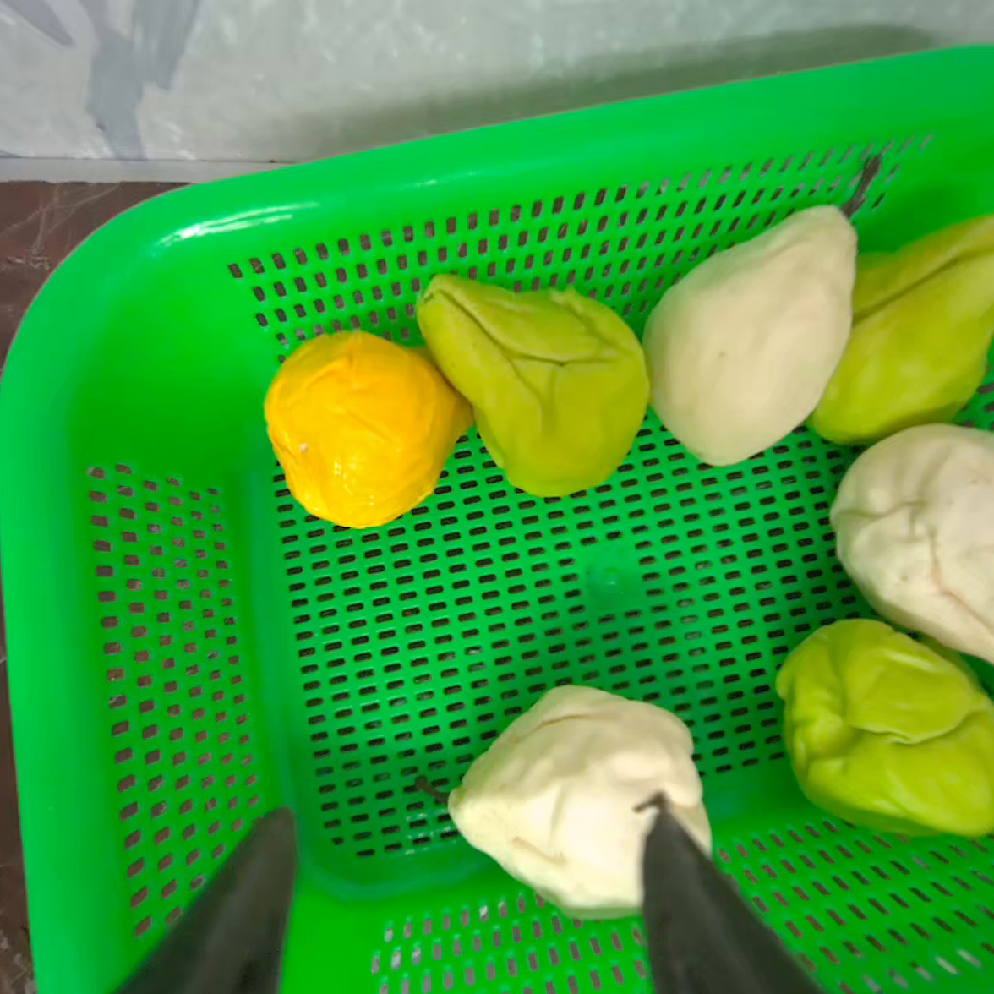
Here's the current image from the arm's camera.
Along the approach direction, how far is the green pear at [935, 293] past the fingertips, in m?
0.146 metres in the pointing direction.
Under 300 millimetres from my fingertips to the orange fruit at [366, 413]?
Yes.
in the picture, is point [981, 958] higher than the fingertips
No.
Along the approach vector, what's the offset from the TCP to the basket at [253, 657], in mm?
Estimated 120 millimetres.
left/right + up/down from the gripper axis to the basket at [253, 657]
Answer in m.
Go 0.087 metres left and 0.065 metres down.
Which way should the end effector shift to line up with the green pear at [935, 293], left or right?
I'd say right.
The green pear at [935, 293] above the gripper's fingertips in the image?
Yes.
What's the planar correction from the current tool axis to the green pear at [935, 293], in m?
It's 0.161 metres right and 0.063 metres up.
